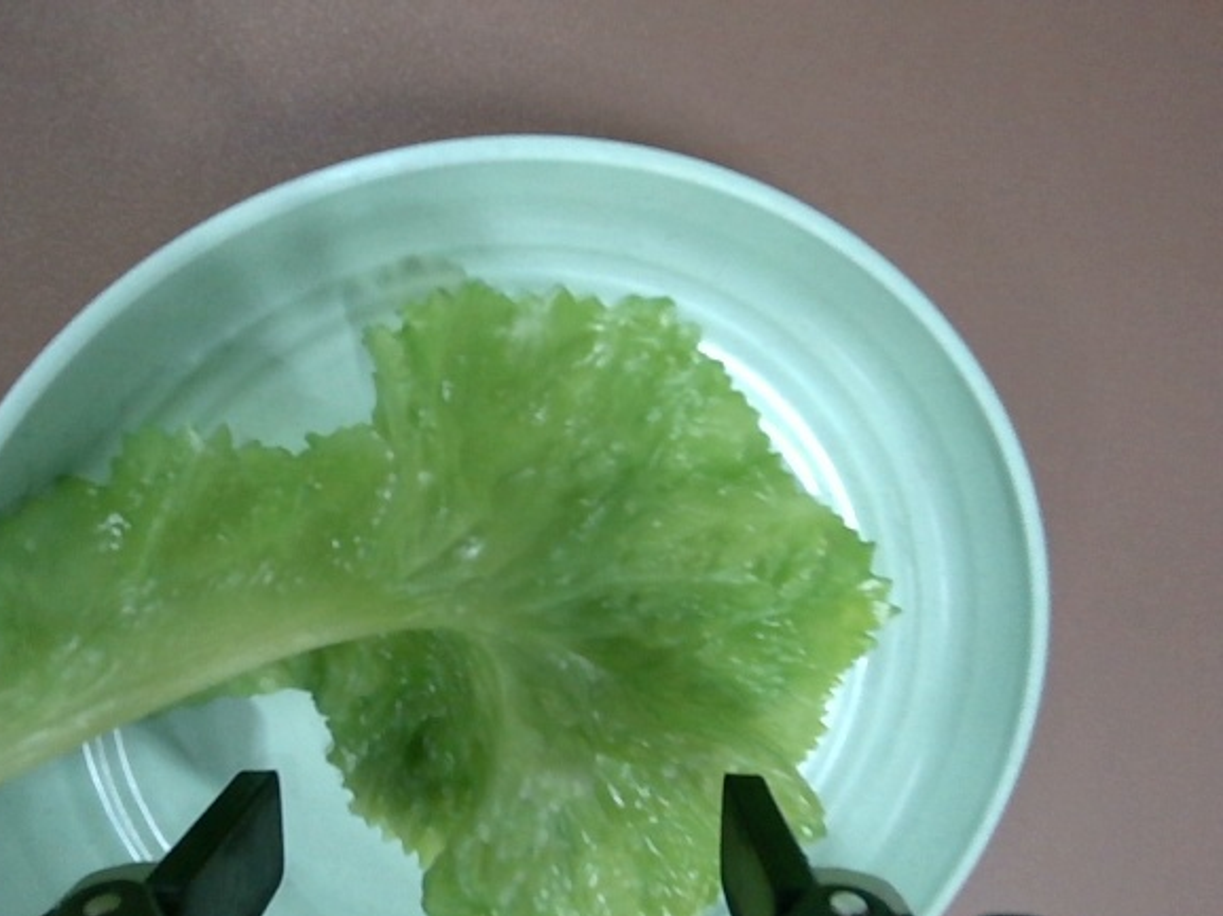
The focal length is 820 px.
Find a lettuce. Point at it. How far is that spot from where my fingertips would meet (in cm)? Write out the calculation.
Where the fingertips would meet: at (501, 826), depth ≈ 16.4 cm
Lettuce: at (557, 601), depth ≈ 14.4 cm
Ahead = object depth - fingertip depth = 14.4 - 16.4 = -2.0 cm
Right of the fingertips ≈ 1.1 cm
Down from the fingertips ≈ -4.7 cm
Total distance = √(ahead² + right² + down²) = √((-2.0)² + 1.1² + (-4.7)²) = 5.2 cm
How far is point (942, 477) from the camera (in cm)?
15.4
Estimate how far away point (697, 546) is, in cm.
15.0
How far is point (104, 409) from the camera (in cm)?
12.2
